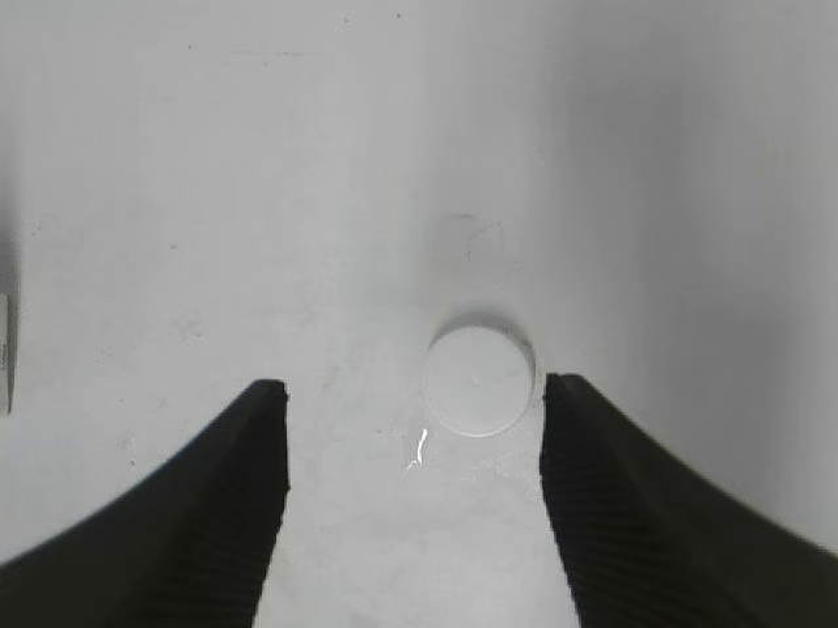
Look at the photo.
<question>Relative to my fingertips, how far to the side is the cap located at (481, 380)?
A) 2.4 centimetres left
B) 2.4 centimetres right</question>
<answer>B</answer>
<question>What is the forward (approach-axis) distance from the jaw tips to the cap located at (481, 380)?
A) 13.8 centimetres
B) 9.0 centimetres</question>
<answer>B</answer>
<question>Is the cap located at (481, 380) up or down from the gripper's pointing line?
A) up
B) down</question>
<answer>B</answer>
